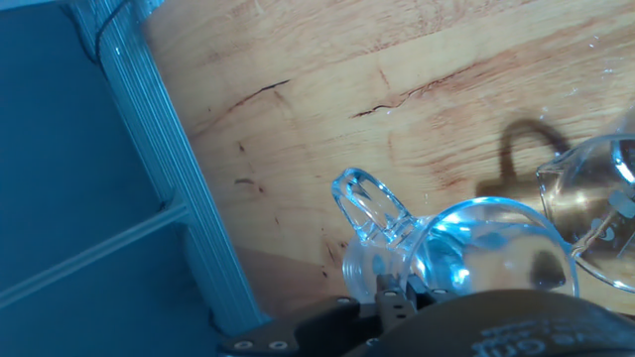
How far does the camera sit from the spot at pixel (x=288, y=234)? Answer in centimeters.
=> 72
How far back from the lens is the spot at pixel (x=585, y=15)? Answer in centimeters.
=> 29
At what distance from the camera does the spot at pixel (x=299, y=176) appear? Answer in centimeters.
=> 62
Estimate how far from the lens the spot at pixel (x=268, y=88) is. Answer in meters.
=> 0.58
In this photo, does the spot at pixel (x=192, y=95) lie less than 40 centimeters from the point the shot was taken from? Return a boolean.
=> false
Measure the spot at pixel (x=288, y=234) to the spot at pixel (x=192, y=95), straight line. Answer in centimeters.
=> 28
